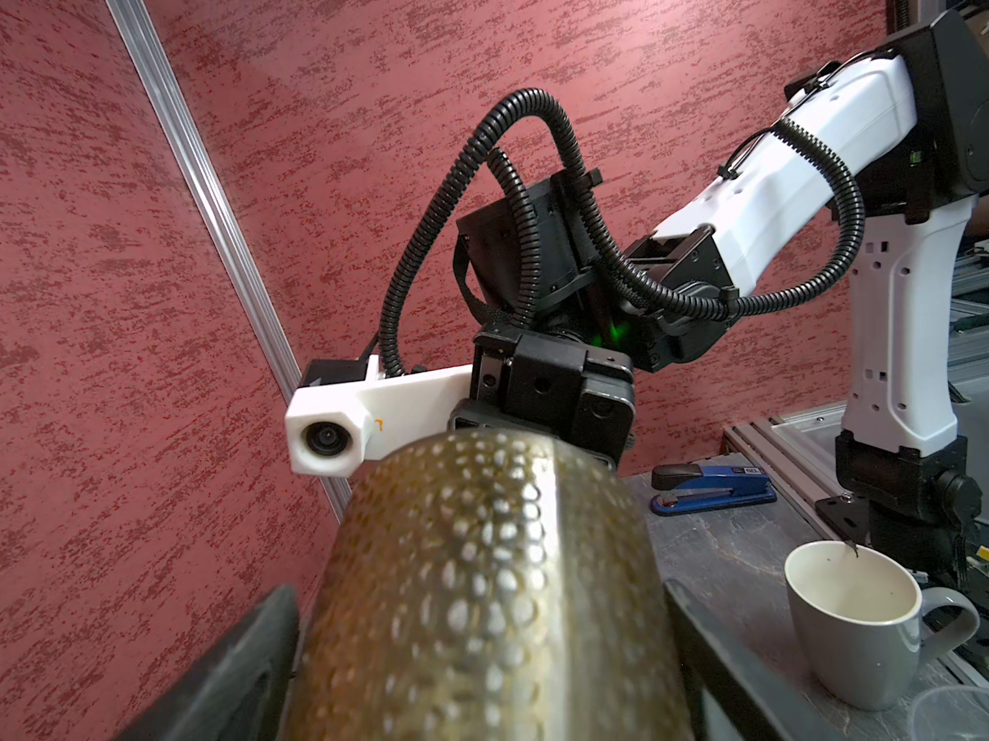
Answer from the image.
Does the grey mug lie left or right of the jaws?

Right

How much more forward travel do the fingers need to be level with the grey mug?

168 millimeters

